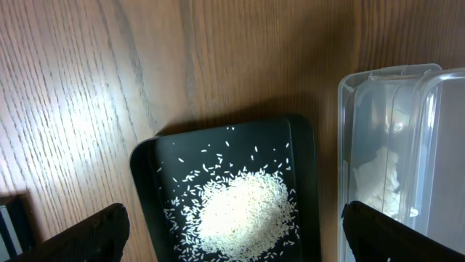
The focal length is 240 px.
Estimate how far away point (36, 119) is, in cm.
23.9
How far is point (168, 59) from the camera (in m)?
0.245
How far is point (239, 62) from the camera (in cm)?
25.7
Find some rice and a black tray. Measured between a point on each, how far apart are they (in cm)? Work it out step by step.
Rice: pixel (243, 207), depth ≈ 29.8 cm
Black tray: pixel (145, 181), depth ≈ 25.7 cm
Difference across the image ≈ 11.6 cm
Depth difference = 29.8 − 25.7 = 4.1 cm
Straight-line distance = √(difference across the image² + depth difference²) = √(11.6² + 4.1²) = 12.3 cm
